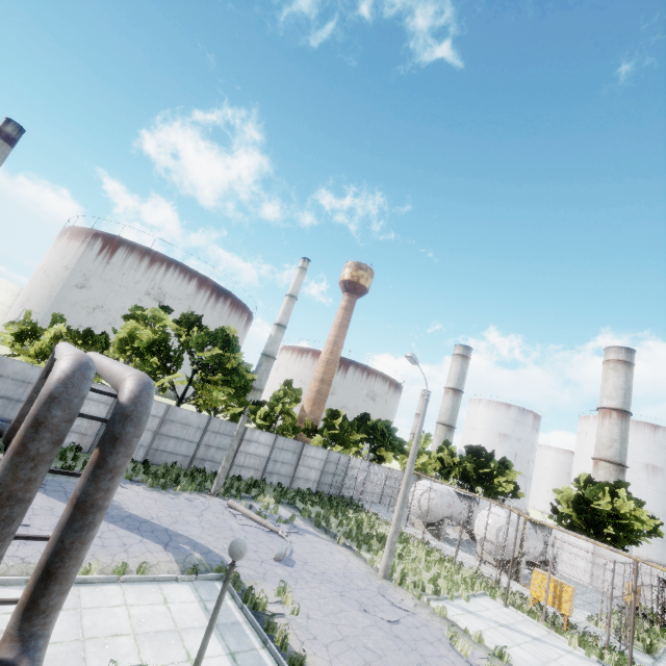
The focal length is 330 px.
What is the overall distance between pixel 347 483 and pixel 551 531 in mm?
16920

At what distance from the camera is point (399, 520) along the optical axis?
1599 cm

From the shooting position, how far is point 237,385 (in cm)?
2466

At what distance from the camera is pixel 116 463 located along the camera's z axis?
5.44m

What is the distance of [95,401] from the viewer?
749 inches

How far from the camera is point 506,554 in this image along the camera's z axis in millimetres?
22484

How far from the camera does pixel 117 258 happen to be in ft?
247

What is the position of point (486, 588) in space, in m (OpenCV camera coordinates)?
(8.41, 14.00, 18.25)

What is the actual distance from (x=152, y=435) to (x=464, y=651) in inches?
747

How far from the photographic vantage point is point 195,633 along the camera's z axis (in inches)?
317

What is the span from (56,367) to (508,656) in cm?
1632

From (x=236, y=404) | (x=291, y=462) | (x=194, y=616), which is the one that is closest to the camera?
(x=194, y=616)

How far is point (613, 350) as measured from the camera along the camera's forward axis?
243ft

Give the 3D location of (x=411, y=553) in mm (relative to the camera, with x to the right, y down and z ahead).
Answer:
(4936, 13828, 20922)

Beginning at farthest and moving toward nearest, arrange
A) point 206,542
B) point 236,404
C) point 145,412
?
point 236,404 > point 206,542 > point 145,412

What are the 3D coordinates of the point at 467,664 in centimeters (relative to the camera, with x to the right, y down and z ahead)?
(433, 1065, 1070)

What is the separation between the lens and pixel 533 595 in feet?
56.7

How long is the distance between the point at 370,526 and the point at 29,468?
74.5ft

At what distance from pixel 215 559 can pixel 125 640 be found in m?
4.97

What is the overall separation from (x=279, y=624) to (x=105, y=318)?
79.8 metres

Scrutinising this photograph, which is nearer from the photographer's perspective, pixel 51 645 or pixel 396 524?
pixel 51 645

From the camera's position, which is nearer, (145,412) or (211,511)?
(145,412)

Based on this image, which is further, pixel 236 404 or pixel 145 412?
pixel 236 404
